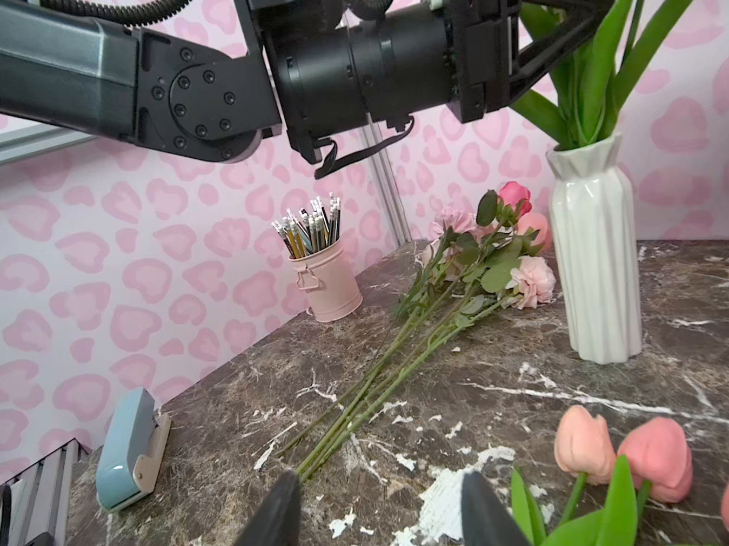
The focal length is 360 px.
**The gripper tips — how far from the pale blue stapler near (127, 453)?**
Around 16.3 in.

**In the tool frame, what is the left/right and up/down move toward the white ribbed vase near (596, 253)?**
Right 6.8 in, down 0.8 in.

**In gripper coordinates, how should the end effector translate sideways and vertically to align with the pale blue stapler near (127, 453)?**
Left 10.7 in, down 9.3 in.

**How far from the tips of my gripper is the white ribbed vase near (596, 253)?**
Around 10.7 in.

